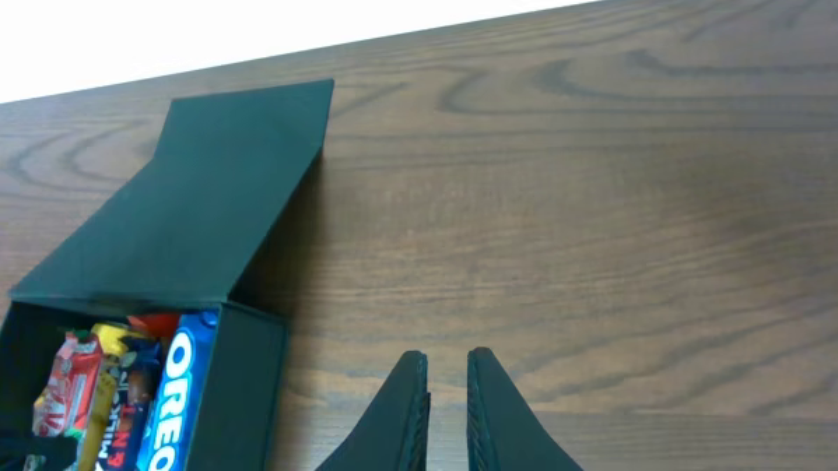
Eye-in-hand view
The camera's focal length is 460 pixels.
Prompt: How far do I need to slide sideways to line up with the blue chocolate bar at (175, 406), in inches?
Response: 6.7 in to the left

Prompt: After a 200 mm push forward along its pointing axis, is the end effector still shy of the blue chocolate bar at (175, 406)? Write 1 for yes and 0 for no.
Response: 0

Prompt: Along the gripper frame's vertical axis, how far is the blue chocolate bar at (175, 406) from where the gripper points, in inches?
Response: 6.2 in down

